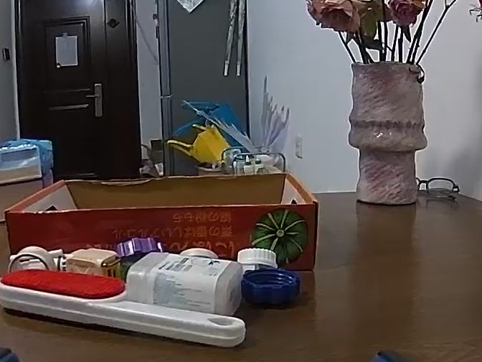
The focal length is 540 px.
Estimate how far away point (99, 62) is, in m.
4.901
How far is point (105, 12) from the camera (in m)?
4.794
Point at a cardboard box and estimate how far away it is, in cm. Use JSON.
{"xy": [265, 210], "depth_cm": 52.4}
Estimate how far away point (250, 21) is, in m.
3.093
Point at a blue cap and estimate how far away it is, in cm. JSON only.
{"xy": [265, 285], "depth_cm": 45.1}
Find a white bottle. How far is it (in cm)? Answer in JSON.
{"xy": [177, 281], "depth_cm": 41.2}
